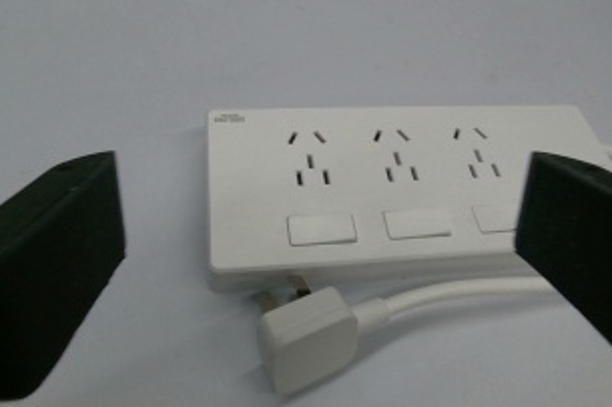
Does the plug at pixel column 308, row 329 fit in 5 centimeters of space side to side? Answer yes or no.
yes

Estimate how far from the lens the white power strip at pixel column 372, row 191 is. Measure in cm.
20.4 centimeters

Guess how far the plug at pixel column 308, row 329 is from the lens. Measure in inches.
6.1 inches

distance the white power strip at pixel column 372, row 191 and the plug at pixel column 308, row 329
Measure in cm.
7.4 centimeters

